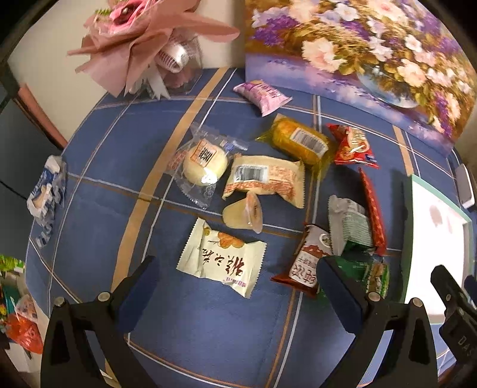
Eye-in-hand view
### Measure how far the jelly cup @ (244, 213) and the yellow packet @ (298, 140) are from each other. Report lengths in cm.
12.1 cm

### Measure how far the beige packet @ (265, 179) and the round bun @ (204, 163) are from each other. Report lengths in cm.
7.3 cm

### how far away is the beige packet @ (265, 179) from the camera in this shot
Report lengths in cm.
19.2 cm

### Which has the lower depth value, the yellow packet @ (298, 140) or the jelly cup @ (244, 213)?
The jelly cup

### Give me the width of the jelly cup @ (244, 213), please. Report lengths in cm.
4.3 cm

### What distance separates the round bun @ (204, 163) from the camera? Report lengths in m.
0.207 m

